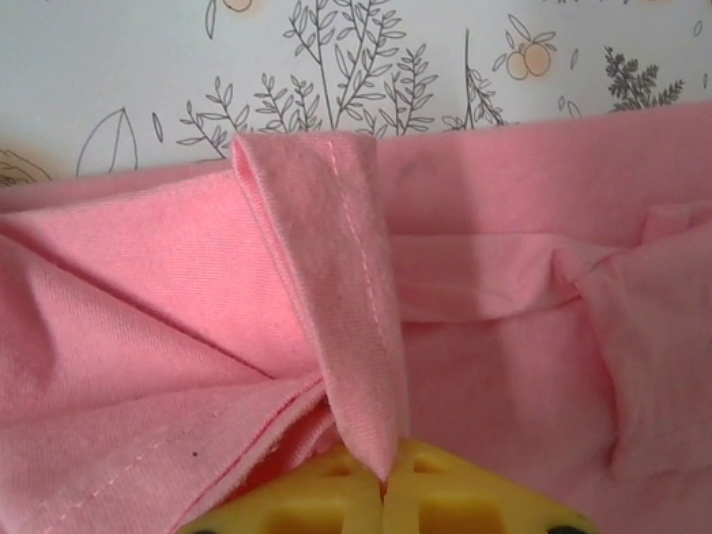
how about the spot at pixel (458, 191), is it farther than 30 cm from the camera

No

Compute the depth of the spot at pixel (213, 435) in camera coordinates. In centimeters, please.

Around 8.5 cm

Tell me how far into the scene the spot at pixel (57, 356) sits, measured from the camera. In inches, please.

Around 4.6 in

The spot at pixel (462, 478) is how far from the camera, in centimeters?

Around 7.5 cm

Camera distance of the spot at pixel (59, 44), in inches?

Around 5.4 in

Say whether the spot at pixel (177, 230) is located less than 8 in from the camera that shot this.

Yes

